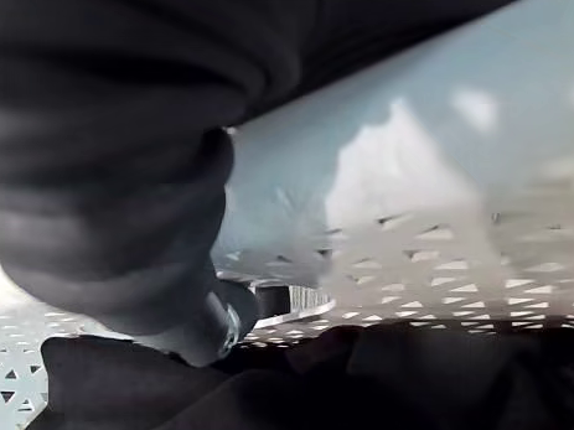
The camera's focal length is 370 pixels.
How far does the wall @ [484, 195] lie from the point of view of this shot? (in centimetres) I'd estimate 6.6 centimetres.
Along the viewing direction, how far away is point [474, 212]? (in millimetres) Its depth is about 70 millimetres.
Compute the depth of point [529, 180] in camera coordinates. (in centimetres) It's 6.2 centimetres away.
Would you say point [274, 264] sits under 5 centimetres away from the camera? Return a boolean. False
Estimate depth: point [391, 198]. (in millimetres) Depth: 71 millimetres.
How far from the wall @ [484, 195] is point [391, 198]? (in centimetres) roughly 1.6 centimetres
